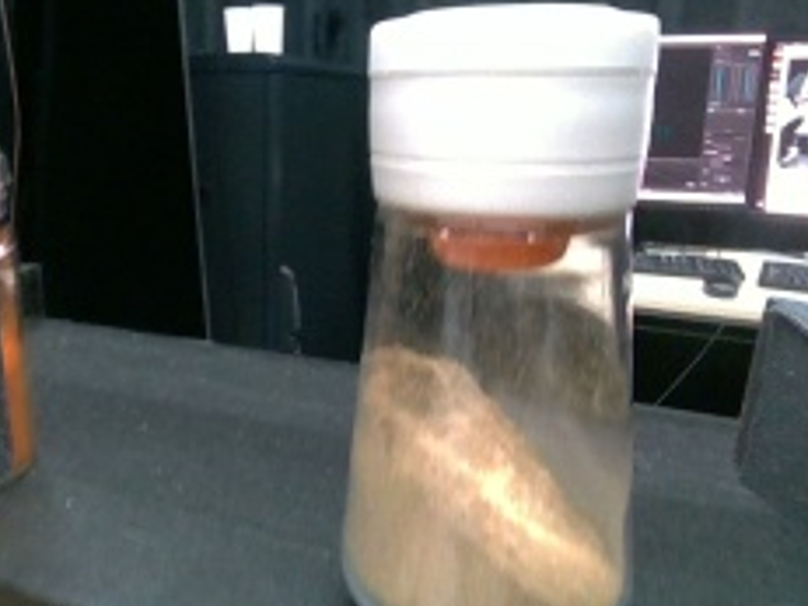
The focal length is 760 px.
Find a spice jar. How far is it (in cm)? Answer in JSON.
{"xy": [512, 85], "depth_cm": 13.6}
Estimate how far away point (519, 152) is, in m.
0.138
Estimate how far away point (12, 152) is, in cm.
145.8
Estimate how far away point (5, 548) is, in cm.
20.9
